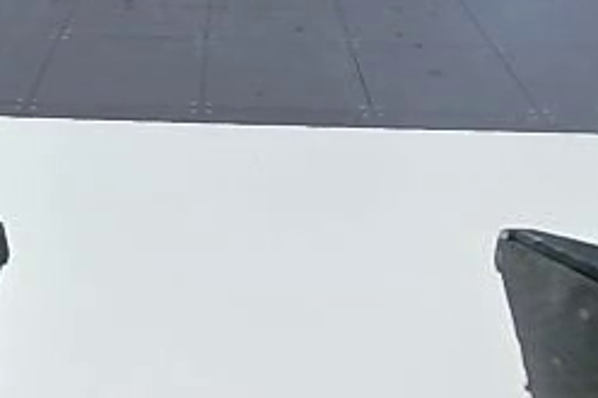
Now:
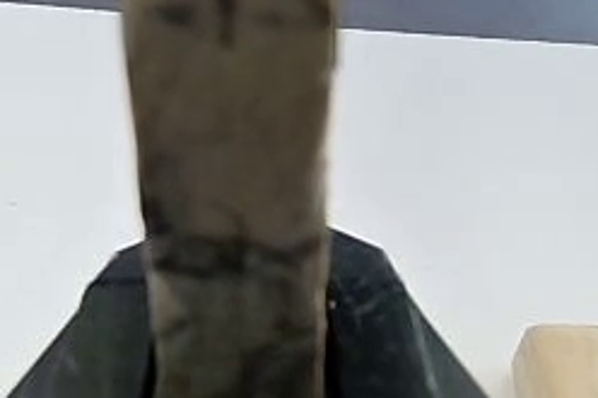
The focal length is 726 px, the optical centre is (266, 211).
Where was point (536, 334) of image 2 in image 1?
out of view
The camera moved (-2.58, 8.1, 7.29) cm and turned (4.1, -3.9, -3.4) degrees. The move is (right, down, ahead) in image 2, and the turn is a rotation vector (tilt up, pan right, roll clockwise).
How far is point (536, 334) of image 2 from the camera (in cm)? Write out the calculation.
Match in image 1: out of view, so can't triangulate
Depth ≈ 17.9 cm
